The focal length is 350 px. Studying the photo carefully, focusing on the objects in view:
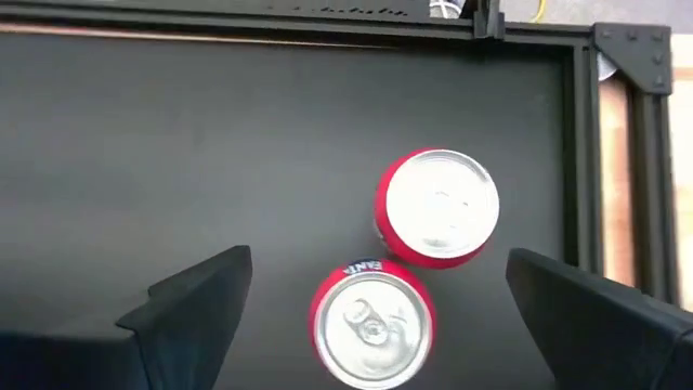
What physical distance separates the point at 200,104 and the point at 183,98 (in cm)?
1.8

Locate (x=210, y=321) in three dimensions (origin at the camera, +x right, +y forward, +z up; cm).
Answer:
(-3.2, 8.1, -2.8)

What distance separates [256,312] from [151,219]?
4.80 inches

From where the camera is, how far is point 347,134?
1.011ft

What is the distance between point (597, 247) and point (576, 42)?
17.3 cm

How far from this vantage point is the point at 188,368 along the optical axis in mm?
72

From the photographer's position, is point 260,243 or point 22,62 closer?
point 260,243

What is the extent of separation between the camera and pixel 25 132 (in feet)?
1.042

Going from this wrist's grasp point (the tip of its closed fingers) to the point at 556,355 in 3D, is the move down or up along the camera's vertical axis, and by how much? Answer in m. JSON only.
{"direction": "down", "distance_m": 0.020}

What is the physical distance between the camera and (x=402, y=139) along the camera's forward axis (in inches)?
12.04

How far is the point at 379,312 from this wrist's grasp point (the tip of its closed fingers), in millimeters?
65

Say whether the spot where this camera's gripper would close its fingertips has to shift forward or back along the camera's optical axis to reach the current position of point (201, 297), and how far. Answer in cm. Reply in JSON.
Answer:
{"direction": "back", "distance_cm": 3.3}

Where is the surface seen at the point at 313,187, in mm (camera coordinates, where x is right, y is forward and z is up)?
(-30, 301, 8)

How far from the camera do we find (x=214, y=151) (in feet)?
1.015

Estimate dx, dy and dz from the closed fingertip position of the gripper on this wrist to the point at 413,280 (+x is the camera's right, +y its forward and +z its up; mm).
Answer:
(21, 66, -22)

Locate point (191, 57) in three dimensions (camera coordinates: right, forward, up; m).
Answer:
(-0.147, 0.324, 0.130)

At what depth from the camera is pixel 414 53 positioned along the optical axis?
31.8cm

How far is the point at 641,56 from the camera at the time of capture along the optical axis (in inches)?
11.43

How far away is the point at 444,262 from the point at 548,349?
8.8cm

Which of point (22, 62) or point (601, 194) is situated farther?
point (22, 62)

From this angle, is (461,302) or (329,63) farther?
(329,63)

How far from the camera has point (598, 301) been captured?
73 millimetres

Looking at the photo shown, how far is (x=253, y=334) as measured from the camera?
0.930 feet

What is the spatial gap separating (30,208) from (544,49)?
472 mm

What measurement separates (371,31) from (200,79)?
16.1 cm
